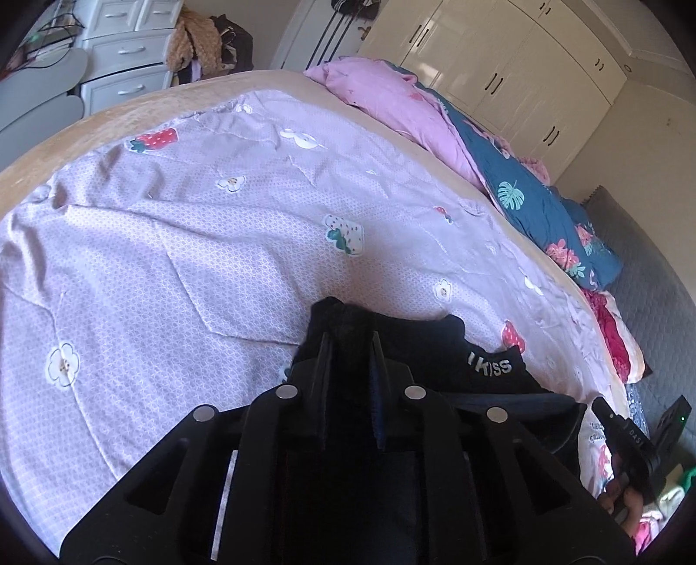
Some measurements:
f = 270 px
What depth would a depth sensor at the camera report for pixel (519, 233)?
That's 83.7 centimeters.
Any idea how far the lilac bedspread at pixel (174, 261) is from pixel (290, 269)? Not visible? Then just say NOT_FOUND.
Close to 10.2 centimeters.
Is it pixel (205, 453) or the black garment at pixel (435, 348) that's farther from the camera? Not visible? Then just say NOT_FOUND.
The farther one is the black garment at pixel (435, 348).
